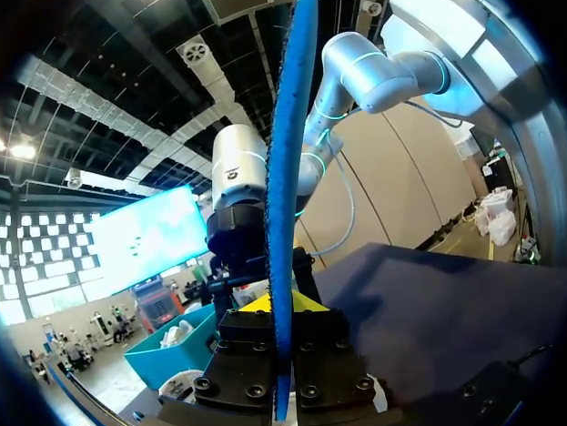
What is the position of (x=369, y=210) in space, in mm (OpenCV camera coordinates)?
(983, -30, 2063)

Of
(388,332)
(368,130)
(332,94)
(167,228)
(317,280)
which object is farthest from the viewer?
(368,130)

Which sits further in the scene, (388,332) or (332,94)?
(332,94)

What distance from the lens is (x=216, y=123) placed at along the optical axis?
18.069ft

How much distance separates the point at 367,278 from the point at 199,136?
6.491m

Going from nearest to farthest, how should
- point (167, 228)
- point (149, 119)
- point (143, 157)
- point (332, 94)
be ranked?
point (332, 94) < point (167, 228) < point (149, 119) < point (143, 157)

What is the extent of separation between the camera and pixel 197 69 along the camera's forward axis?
3185mm

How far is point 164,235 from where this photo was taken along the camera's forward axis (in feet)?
4.406

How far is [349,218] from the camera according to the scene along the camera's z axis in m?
2.111

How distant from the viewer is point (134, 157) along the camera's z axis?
454.4cm

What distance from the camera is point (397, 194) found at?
1987 mm

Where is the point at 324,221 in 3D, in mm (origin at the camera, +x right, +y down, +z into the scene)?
(470, 99, 2177)

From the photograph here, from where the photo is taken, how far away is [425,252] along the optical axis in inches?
17.66

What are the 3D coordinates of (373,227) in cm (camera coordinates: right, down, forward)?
(104.5, 16.0, 205.9)

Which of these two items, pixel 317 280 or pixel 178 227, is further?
pixel 178 227

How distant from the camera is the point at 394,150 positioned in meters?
1.965

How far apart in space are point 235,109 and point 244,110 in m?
0.336

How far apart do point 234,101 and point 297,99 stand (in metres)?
5.976

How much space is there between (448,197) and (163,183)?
8651 mm

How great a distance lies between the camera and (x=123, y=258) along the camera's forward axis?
109.4 centimetres

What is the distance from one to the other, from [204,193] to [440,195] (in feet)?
28.141

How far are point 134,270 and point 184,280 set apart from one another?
5.104 m

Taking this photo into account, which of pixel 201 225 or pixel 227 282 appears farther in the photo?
pixel 201 225
